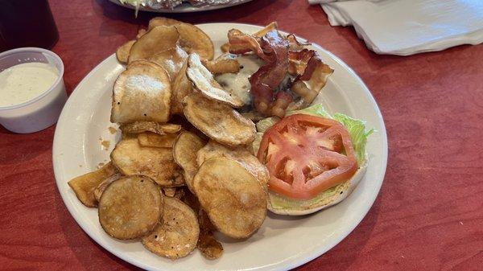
> What distance is the fried potato chip slice at (230, 197) from the camera at in centimetres? Leave out the unit.
47.3
> How far would I have to move to get from point (463, 182) to the shredded lettuce at (338, 117) in a straight line in centimetres? Leave out the unit.
12.2
> Work out how far the crispy bacon at (278, 68) is from the fried potato chip slice at (230, 197). (in centimetres) Leave out the unit.
13.5
> Say the depth of the shredded lettuce at (338, 117). (in centimetres) Leave out the unit.
55.8
> Range to the toasted bun in centimetres? Leave out the unit.
50.2
> What's the distance between the toasted bun at (318, 203) and the tomato slice at (307, 155) in centimetres? Leave out the unit.
4.1
